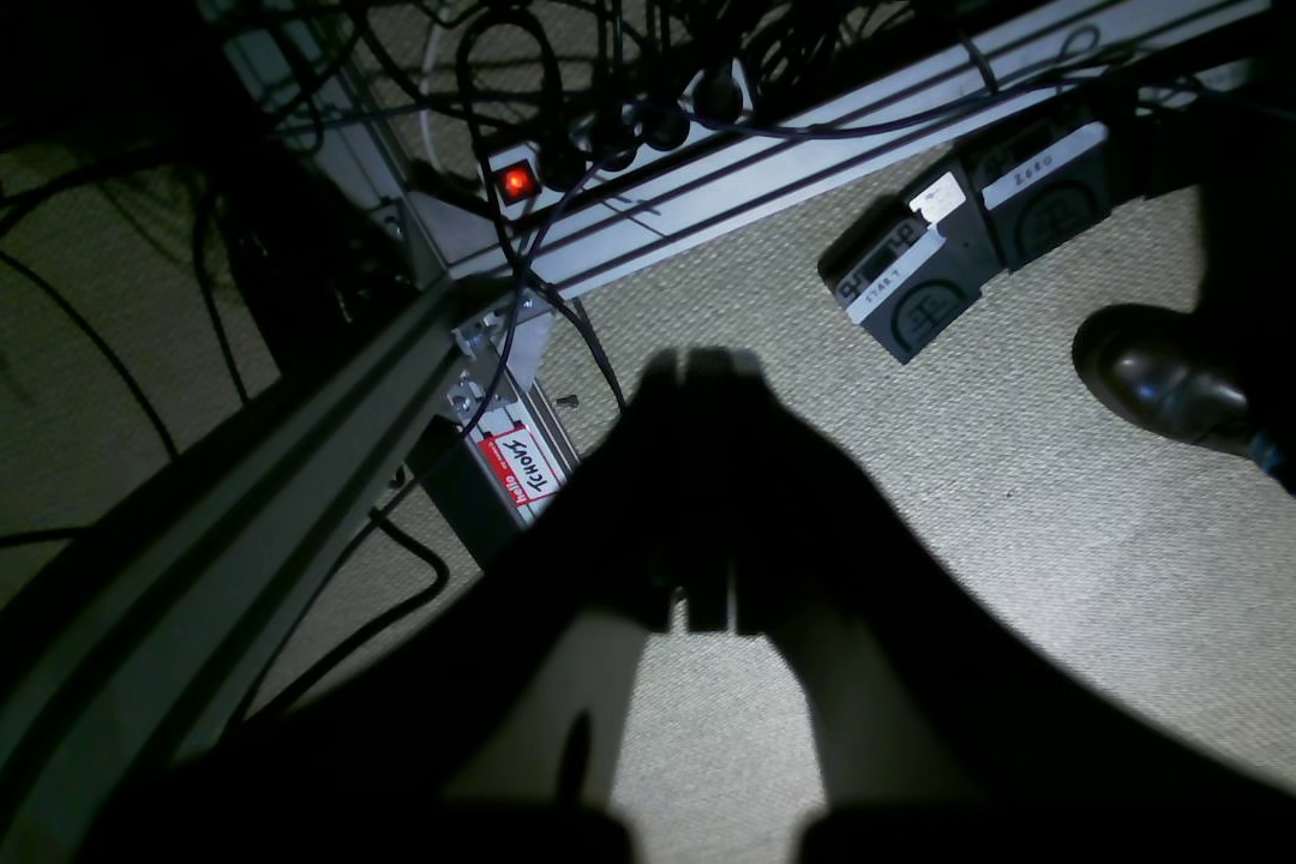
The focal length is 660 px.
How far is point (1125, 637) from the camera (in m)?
0.754
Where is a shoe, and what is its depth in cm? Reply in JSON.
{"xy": [1163, 371], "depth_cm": 53.4}
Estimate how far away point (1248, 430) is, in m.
0.528
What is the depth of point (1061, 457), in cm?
62.4
